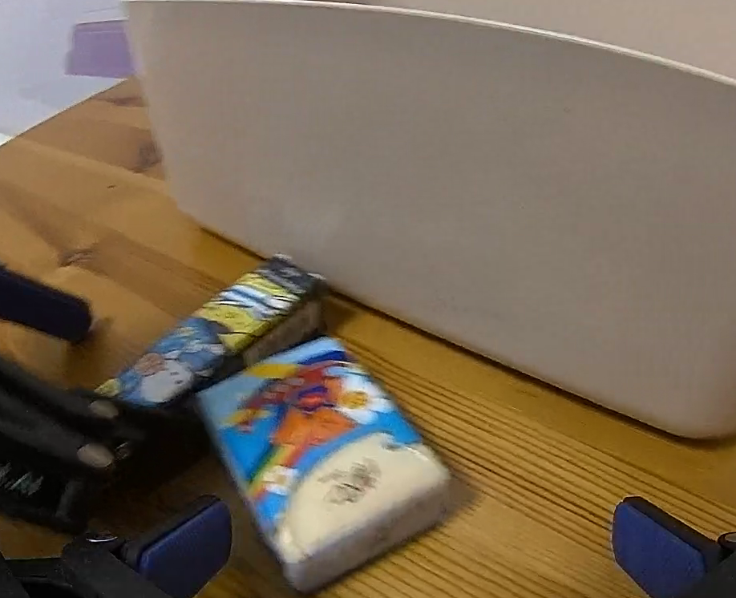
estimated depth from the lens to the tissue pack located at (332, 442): 154 millimeters
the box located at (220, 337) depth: 188 millimeters
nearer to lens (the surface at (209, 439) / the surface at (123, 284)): The surface at (209, 439)
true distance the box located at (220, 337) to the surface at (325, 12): 103 millimeters
